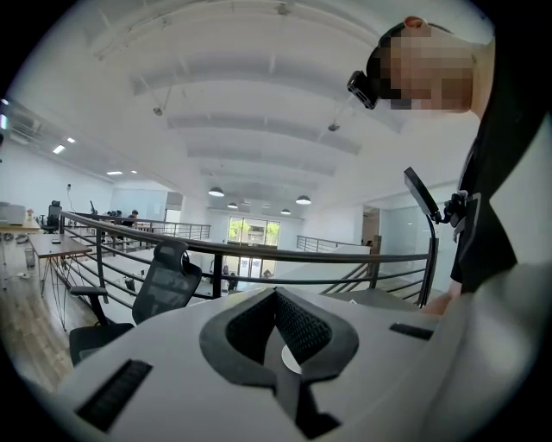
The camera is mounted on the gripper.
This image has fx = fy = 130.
Input: Give the depth of the spot at pixel <219, 237> relative to the camera. (in meters) Answer in JSON.
Output: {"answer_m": 6.74}
Input: Which is more close to camera, the spot at pixel <386, 173> or the spot at pixel <182, 147>? Answer in JSON.
Output: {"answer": "spot at pixel <386, 173>"}
Input: How far back from the lens is the spot at pixel <225, 155>? (in meters) Answer in JSON.
Output: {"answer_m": 4.18}
Input: What distance separates the spot at pixel <289, 192> from the spot at pixel <225, 155>? (in meters) Answer in JSON.
Output: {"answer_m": 3.62}
Input: In this picture, how far from the camera is the spot at pixel <289, 192>? (in meters) Answer in JSON.
Output: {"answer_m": 6.67}
